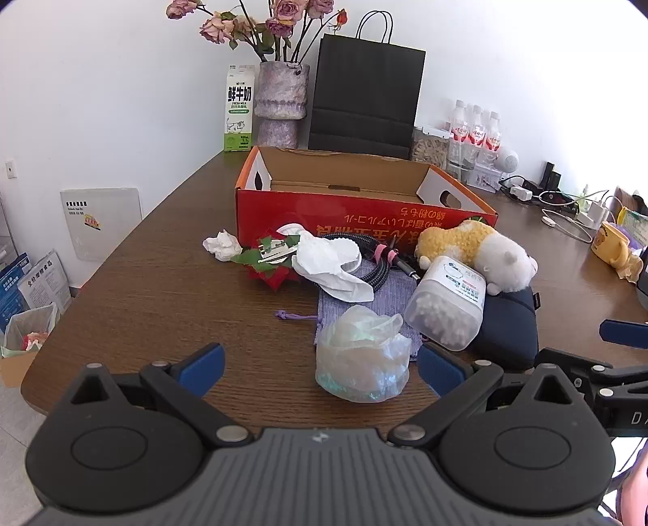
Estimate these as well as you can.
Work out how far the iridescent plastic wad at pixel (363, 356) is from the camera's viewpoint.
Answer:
Approximately 16.4 centimetres
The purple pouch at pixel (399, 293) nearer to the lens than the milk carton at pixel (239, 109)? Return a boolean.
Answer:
True
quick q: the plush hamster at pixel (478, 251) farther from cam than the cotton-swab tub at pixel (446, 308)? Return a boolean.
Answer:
True
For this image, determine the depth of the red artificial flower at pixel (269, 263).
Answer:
Approximately 27.3 centimetres
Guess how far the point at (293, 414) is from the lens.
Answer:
Approximately 18.4 centimetres
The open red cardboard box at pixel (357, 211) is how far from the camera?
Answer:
Approximately 32.3 centimetres
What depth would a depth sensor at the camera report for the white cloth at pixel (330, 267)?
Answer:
Approximately 26.1 centimetres
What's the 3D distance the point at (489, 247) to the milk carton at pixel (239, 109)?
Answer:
Approximately 66.1 centimetres
